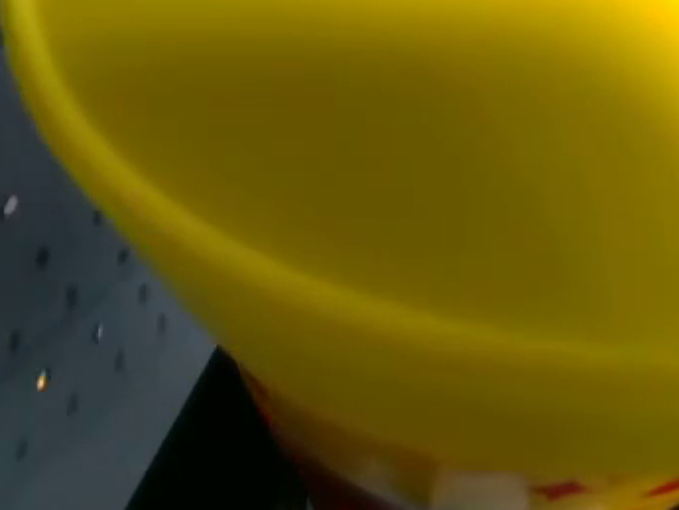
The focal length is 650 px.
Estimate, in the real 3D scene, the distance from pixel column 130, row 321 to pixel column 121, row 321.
0.5 centimetres.
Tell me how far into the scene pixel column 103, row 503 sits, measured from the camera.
27.1 centimetres.
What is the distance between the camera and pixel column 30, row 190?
24.5 centimetres.
